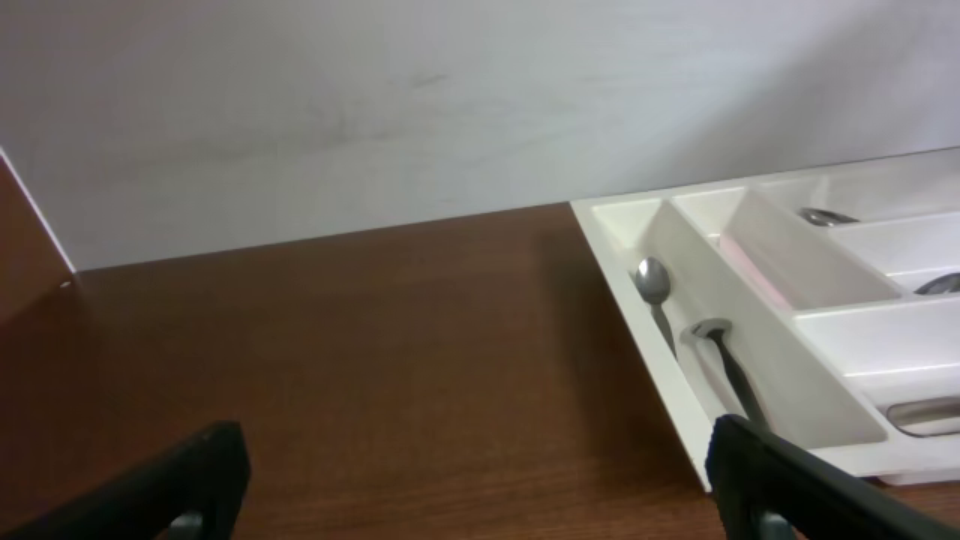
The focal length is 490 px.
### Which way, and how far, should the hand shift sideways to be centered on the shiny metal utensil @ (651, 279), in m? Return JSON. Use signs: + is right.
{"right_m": 0.150}

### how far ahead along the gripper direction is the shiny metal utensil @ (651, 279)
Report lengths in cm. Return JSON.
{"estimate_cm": 31.0}

